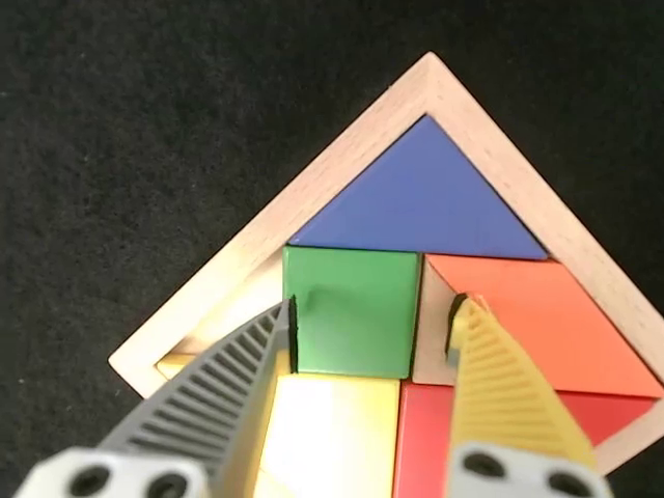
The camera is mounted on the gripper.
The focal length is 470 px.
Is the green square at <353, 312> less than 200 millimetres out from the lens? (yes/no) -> yes
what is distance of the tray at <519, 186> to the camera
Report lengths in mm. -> 115 millimetres
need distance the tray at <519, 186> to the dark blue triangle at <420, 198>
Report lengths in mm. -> 24 millimetres
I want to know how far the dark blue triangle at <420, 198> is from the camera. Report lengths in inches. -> 4.6 inches
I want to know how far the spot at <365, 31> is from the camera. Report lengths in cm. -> 11.3 centimetres
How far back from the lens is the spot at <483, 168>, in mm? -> 114 millimetres
